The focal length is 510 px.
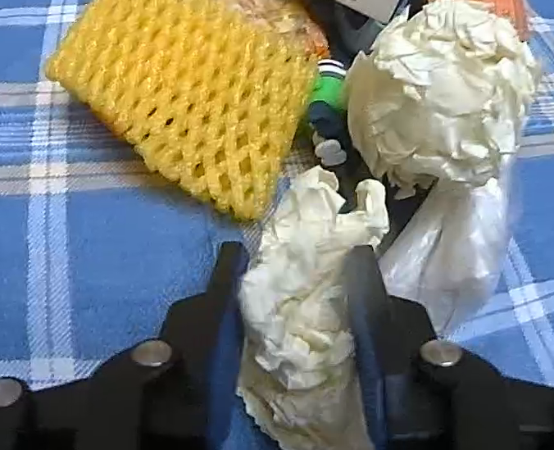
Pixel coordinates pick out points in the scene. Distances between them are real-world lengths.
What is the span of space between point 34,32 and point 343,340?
17.2 centimetres

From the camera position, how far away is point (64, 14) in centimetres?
19.0

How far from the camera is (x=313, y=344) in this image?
0.355 feet

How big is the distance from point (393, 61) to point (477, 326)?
3.54 inches

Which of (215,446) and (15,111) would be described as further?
(15,111)

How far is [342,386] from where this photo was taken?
10.7cm

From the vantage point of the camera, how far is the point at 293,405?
11.1 cm

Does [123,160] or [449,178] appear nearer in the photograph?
[449,178]

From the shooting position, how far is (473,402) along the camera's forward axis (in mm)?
70

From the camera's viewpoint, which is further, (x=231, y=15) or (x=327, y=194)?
(x=231, y=15)

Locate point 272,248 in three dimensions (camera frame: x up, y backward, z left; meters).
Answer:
(-0.005, -0.116, 0.001)

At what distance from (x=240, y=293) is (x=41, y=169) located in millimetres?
89

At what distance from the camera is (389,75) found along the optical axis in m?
0.12

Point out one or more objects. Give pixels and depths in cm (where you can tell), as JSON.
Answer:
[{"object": "bigger crumpled paper ball", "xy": [442, 88], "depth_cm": 11.5}, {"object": "clear plastic bag", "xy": [454, 252]}, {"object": "crumpled cream paper wad", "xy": [302, 325], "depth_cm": 11.0}, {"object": "yellow foam fruit net", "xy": [179, 79]}]

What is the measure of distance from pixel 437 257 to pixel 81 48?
12.1cm

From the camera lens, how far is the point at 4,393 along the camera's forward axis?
71 mm

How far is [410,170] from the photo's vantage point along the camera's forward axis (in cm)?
13.2

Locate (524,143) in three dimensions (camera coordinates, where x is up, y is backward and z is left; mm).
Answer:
(32, -199, -108)
